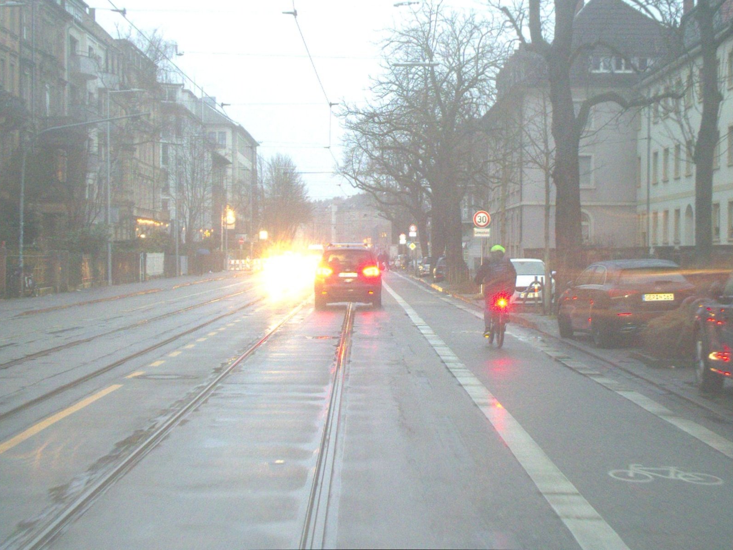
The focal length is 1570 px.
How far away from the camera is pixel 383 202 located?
55995 millimetres

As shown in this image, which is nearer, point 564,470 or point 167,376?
point 564,470

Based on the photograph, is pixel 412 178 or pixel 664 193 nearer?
pixel 412 178

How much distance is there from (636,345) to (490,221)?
96.9ft

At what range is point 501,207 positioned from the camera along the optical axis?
55881 millimetres

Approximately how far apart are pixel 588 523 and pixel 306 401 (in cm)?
754

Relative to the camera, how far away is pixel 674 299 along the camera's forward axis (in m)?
25.4

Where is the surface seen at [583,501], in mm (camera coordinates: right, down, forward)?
(1386, 1435, 10034)

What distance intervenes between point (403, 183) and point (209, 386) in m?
38.2

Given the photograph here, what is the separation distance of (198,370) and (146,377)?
1221 millimetres

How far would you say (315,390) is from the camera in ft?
57.2

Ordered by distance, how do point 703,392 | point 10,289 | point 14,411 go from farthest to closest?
point 10,289 > point 703,392 > point 14,411

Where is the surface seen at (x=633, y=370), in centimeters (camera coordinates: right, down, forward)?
(370, 131, 2178)

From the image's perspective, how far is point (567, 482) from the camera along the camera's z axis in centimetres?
1095

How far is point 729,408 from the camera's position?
16640 millimetres

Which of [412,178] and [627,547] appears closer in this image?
[627,547]

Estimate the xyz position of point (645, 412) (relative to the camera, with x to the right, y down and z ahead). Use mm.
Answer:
(2855, 1393, 16057)

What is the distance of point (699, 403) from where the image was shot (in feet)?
57.0

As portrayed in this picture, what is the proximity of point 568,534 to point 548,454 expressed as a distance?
339 cm

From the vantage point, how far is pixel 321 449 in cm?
1239

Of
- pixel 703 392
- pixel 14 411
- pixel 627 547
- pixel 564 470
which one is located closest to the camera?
pixel 627 547

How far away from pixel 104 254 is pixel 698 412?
52532 millimetres

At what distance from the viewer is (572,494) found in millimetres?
10380
